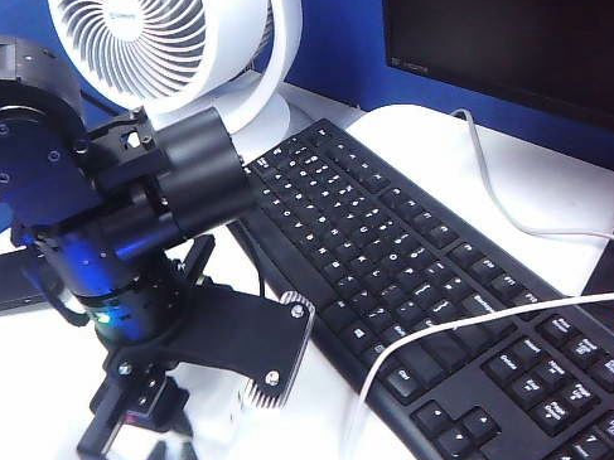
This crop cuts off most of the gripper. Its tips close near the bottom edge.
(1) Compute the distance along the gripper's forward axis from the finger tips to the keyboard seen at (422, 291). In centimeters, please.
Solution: 27.4 centimeters ahead.
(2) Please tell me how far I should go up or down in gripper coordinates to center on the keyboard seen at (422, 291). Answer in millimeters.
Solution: In gripper coordinates, the vertical correction needed to align with the keyboard seen at (422, 291) is 179 millimeters down.
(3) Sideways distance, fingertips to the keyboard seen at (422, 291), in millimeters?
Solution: Roughly 147 millimeters right for the keyboard seen at (422, 291).
